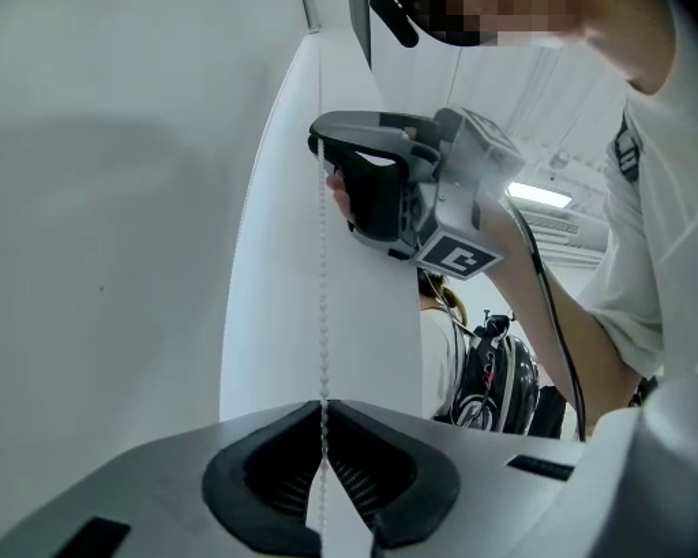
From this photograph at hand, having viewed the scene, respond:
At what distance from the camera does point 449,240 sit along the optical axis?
0.140 metres

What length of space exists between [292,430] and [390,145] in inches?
7.41

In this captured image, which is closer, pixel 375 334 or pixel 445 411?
pixel 375 334

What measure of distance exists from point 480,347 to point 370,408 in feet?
2.128

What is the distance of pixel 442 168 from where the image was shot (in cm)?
14.0

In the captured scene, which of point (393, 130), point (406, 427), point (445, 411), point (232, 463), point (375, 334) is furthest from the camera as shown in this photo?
point (445, 411)

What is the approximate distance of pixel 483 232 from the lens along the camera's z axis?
137mm

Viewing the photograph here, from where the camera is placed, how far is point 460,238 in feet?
0.441

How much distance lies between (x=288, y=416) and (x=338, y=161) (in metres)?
0.190

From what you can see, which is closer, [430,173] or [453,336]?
[430,173]

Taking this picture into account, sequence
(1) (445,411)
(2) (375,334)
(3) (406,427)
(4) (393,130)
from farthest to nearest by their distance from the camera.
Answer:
(1) (445,411) → (2) (375,334) → (4) (393,130) → (3) (406,427)

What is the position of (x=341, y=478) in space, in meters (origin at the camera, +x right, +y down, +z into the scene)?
(0.000, 0.100, 0.077)

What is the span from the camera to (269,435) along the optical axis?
2.24 inches

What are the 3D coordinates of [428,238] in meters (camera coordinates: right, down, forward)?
(0.058, -0.030, 0.148)

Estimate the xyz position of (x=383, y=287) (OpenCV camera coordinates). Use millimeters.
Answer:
(37, 8, 219)

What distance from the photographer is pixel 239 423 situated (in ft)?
0.203

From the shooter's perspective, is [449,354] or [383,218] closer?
[383,218]

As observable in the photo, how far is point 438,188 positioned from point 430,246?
0.041 m

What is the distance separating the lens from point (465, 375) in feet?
1.813

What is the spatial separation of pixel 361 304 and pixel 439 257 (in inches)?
3.45

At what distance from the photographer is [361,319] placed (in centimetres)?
20.4

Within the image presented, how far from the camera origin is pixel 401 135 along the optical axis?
0.465ft

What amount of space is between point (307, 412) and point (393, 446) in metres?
0.043
